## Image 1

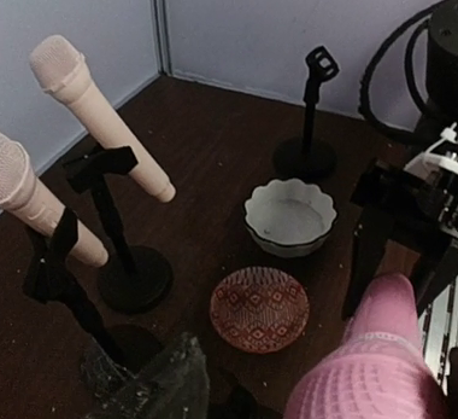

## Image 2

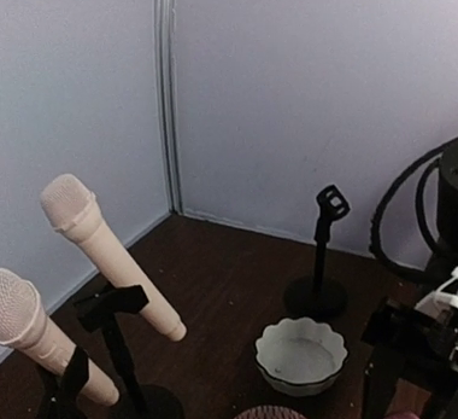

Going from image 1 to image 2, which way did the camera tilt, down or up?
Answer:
up
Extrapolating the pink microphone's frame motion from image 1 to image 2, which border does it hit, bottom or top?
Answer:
bottom
